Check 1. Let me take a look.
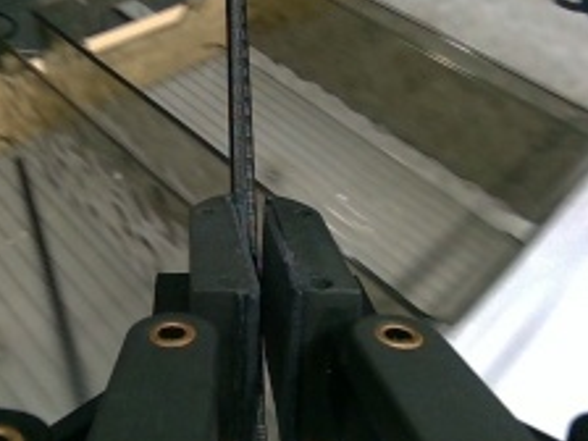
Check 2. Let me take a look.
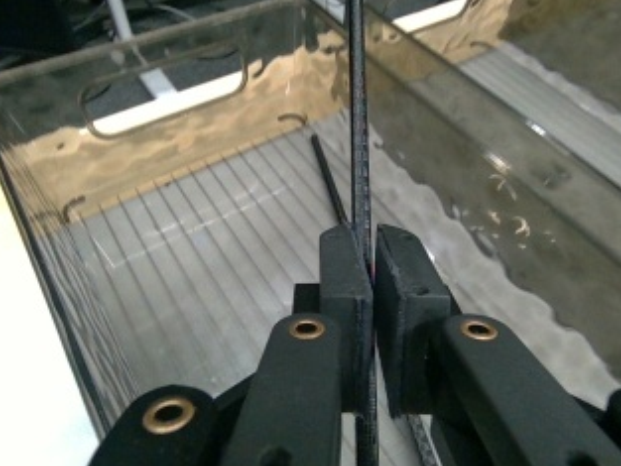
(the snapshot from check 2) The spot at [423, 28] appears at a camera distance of 30.2 cm.
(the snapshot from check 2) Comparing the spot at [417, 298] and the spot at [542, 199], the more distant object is the spot at [542, 199].
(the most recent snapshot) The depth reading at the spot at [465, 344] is 6.7 cm.
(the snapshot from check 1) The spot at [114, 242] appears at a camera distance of 27.9 cm.
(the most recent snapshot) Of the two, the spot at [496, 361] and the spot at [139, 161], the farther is the spot at [139, 161].
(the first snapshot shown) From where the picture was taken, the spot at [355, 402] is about 7.4 cm away.
